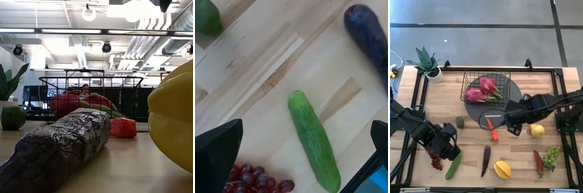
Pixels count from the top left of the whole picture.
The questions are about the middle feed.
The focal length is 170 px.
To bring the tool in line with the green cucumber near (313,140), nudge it right.
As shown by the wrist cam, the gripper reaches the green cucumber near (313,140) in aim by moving down.
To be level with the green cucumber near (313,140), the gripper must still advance 11.9 cm.
